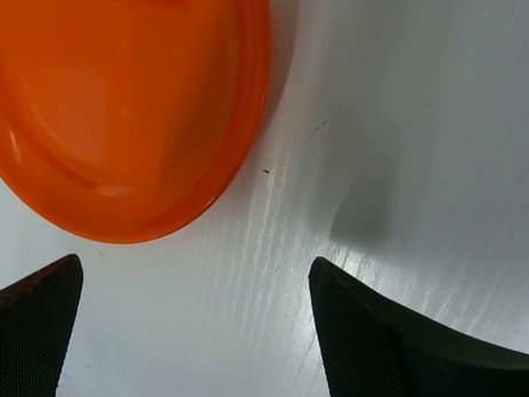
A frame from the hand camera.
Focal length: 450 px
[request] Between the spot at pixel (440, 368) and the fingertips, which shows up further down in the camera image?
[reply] the spot at pixel (440, 368)
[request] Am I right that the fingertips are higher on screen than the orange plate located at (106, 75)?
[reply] no
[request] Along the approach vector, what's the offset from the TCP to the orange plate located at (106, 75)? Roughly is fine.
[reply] around 7 cm
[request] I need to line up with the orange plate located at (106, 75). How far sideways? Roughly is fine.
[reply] left 4 cm
